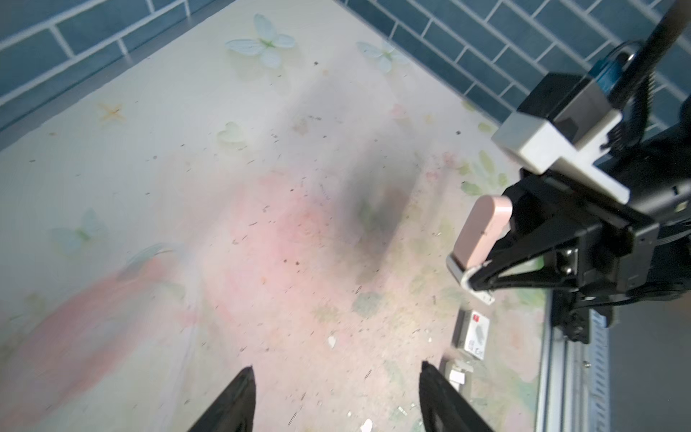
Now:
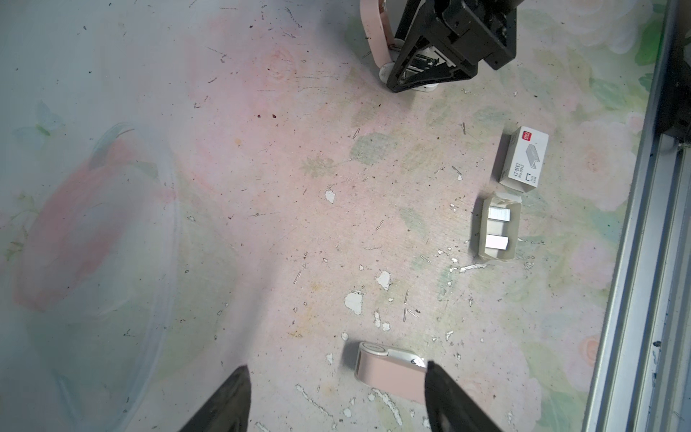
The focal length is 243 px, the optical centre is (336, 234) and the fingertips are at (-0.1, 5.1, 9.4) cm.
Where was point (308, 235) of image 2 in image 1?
[309, 376]
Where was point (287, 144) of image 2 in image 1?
[304, 289]
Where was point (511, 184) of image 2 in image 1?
[465, 353]
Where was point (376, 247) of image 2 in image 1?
[364, 395]
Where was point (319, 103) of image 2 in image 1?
[334, 260]
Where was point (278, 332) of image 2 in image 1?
out of view
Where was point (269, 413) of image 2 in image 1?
out of view
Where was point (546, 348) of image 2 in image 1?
out of view
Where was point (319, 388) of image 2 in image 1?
out of view
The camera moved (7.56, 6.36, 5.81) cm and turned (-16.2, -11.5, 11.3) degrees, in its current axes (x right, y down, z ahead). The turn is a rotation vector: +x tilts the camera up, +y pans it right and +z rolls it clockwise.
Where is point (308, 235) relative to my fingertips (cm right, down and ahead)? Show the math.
Same point in image 1: (309, 376)
Lens distortion: small
Without the rotation = (309, 376) rotated by (16.2, 11.5, -11.3) degrees = (377, 294)
Disparity in x = 377 - 308 = 69 px
Pixels from centre = 377 - 336 = 41 px
Depth = (focal length * move right - pixels from centre * move ahead) / disparity = (243 * 7.56 - 41 * 5.81) / 69 = (1837.08 - 238.21) / 69 = 1598.87 / 69 = 23.2 cm
Right of the camera = (x - centre x) * depth / focal length = (308 - 336) * 23.2 / 243 = -2.7 cm
Down from the camera = (y - centre y) * depth / focal length = (235 - 234) * 23.2 / 243 = 0.1 cm
Offset = (right, down, depth) - fingertips = (-2.7, 0.1, 23.2) - (-0.1, 5.1, 9.4) = (-2.6, -5.0, 13.8) cm
If I closed now, would that point be between the fingertips? no
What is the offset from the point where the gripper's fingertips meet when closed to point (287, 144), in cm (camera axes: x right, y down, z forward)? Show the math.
Same point in image 1: (304, 289)
Lens distortion: small, but non-square pixels can throw off triangulation
Depth ≈ 24.8 cm
Right of the camera ≈ -5.0 cm
Down from the camera ≈ -8.6 cm
Offset = (right, down, depth) - fingertips = (-5.0, -8.6, 24.8) - (-0.1, 5.1, 9.4) = (-4.9, -13.7, 15.4) cm
If I closed now, would that point be between the fingertips? no
